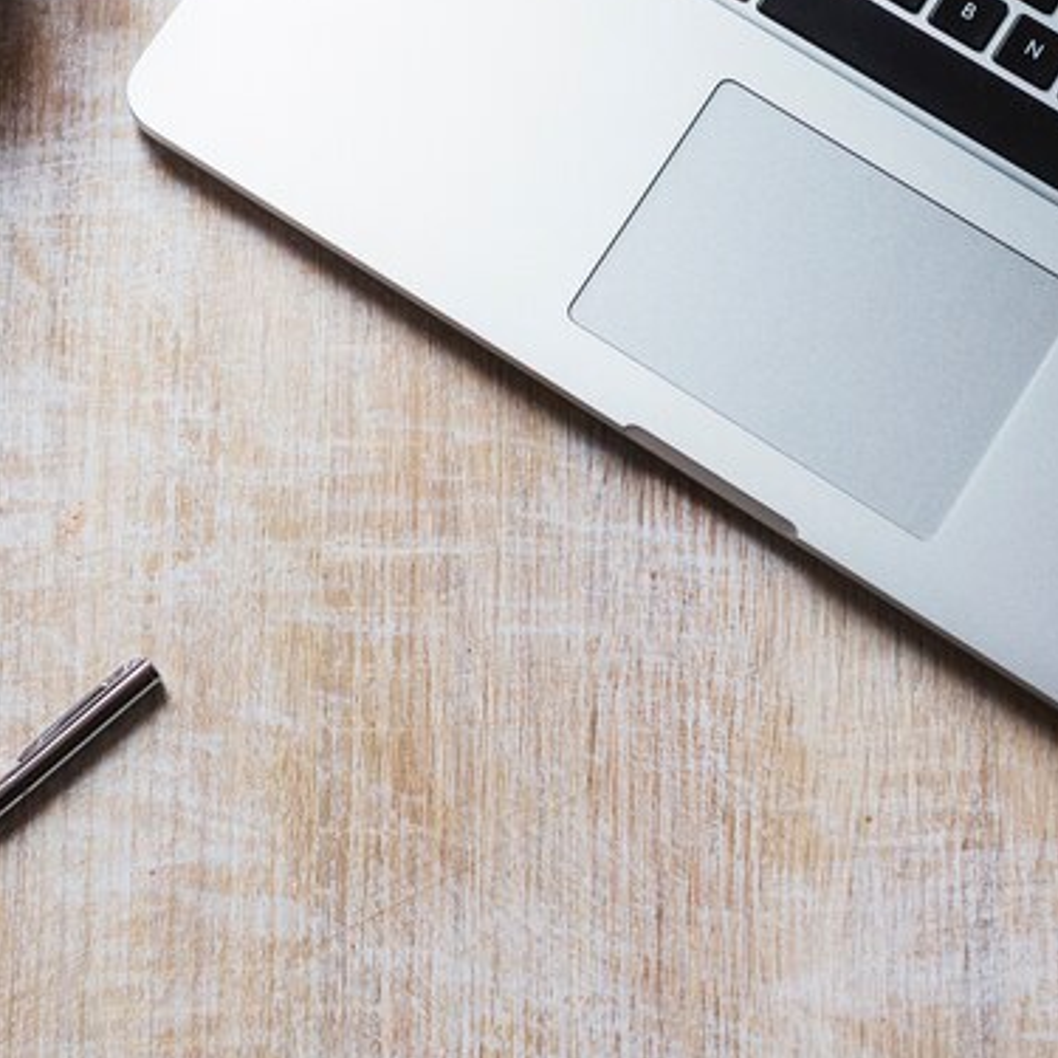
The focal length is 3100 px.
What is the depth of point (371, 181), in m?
0.823
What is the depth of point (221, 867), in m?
0.811
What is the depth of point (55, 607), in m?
0.824
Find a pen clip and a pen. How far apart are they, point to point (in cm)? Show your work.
Pen clip: pixel (74, 712), depth ≈ 81.4 cm
Pen: pixel (7, 788), depth ≈ 80.9 cm
Gap in the image plane ≈ 2.6 cm
Depth gap = 81.4 - 80.9 = 0.5 cm
Distance = sqrt(gap in the image plane^2 + depth gap^2) = sqrt(2.6^2 + 0.5^2) = 2.6 cm
